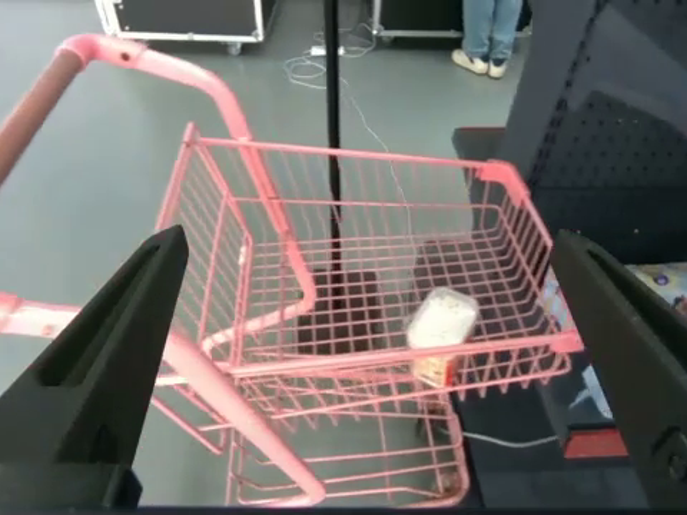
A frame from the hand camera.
closest to lens, the surface at x=266, y=42 or the surface at x=236, y=170	the surface at x=236, y=170
more distant: the surface at x=236, y=73 or the surface at x=15, y=354	the surface at x=236, y=73
3D dist the surface at x=15, y=354 to the surface at x=236, y=170	0.90 m
camera-to-surface at x=357, y=100 distance	2.09 m
camera depth of the surface at x=299, y=73	2.23 m
Distance (the surface at x=266, y=42, the surface at x=357, y=100)	0.71 m
